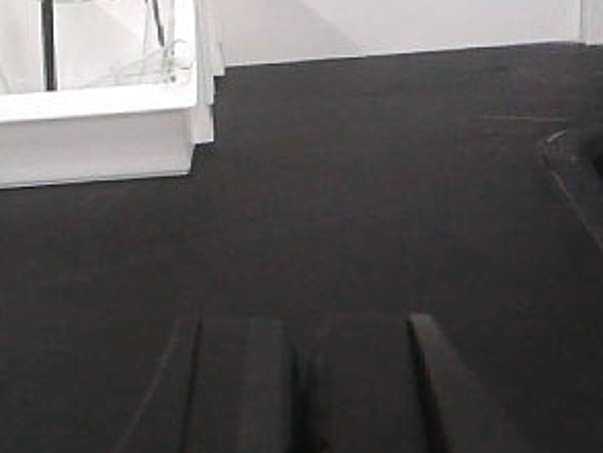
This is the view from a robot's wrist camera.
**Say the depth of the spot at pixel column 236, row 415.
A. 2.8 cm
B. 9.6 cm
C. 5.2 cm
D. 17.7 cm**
B. 9.6 cm

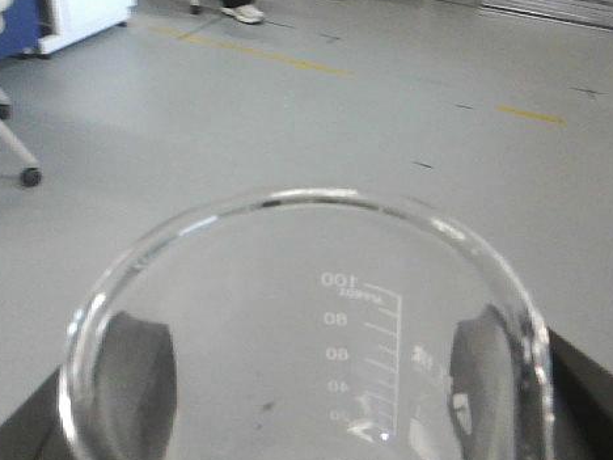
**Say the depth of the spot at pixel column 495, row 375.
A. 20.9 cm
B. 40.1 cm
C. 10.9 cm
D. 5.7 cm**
C. 10.9 cm

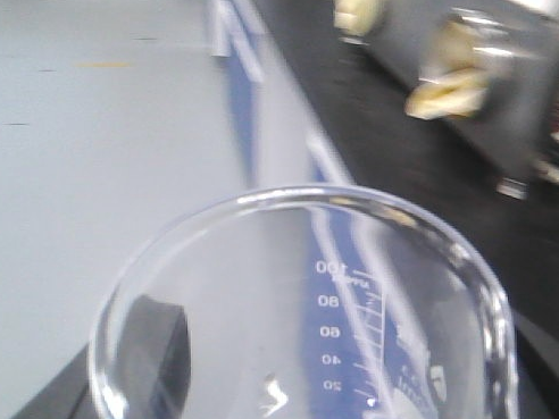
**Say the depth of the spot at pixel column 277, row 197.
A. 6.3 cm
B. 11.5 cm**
B. 11.5 cm

